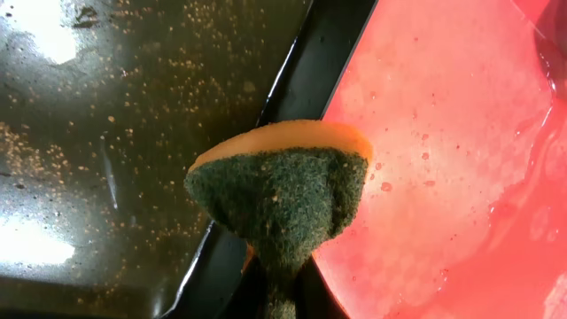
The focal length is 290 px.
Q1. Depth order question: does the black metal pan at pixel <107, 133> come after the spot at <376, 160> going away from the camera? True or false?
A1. false

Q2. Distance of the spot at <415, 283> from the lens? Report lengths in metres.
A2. Close to 0.209 metres.

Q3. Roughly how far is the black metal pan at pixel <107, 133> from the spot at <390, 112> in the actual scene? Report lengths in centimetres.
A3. Roughly 13.7 centimetres in a straight line.

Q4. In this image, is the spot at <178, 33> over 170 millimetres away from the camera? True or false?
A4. false

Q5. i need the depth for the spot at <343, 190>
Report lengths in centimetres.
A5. Maybe 8.1 centimetres.

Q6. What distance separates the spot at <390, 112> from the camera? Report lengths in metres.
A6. It's 0.158 metres away.

